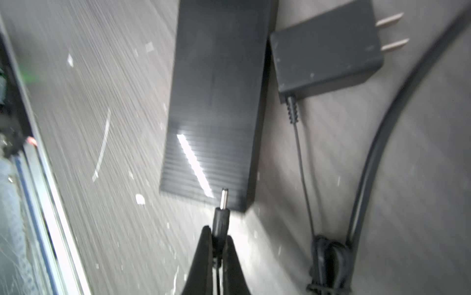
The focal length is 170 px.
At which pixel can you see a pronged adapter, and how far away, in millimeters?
(x=326, y=51), 86 millimeters

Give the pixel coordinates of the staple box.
I can't answer that: there isn't a staple box in the photo.

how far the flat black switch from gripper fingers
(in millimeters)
89 millimeters.

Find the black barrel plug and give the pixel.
(x=222, y=214)

